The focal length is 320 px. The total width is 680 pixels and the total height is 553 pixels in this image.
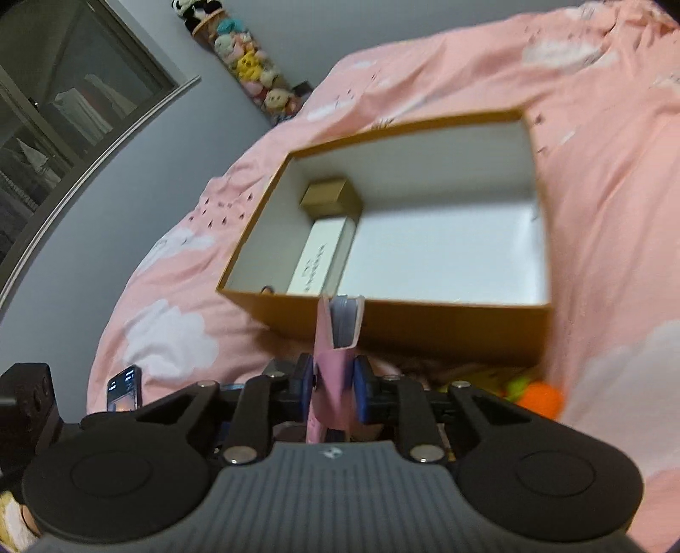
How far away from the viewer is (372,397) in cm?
9.5

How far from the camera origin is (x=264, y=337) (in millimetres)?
371

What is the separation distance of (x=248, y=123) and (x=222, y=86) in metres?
0.323

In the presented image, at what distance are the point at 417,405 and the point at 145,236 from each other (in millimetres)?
1578

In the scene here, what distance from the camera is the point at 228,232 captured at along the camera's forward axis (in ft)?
1.961

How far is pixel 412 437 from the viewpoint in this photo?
6.4 cm

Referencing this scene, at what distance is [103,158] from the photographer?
109.3cm

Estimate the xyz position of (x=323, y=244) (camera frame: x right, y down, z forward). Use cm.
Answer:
(-1.5, -5.4, 40.3)

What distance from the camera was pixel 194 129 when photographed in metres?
1.534

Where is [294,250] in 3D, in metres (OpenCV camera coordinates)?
(-0.053, -0.048, 0.415)

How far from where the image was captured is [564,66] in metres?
0.363

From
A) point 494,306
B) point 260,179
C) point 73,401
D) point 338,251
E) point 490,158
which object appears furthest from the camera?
point 73,401

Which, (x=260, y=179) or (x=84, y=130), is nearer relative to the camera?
(x=260, y=179)

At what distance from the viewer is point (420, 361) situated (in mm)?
289

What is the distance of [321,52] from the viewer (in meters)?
1.644

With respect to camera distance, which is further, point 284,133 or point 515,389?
point 284,133

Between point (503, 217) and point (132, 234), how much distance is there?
148.8 centimetres

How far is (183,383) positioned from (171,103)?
5.681ft

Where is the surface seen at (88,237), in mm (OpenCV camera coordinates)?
(-1075, -215, 1067)

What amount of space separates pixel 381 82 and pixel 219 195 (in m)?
0.457

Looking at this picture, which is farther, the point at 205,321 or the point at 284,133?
the point at 284,133

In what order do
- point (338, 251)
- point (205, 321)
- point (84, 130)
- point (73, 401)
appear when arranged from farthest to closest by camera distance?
point (84, 130) > point (73, 401) > point (338, 251) > point (205, 321)

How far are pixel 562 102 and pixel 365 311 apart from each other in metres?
0.459
